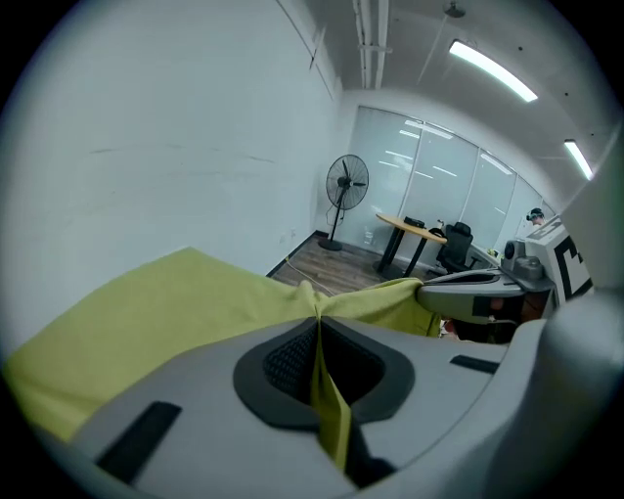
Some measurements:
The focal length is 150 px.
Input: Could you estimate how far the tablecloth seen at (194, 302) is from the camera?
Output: 234mm.
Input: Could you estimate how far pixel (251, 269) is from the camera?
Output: 1104mm.
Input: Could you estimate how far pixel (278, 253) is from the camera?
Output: 1491mm.
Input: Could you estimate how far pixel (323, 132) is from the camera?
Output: 1549mm.
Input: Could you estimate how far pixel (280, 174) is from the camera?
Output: 1074mm.
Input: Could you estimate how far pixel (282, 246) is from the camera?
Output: 1534mm.
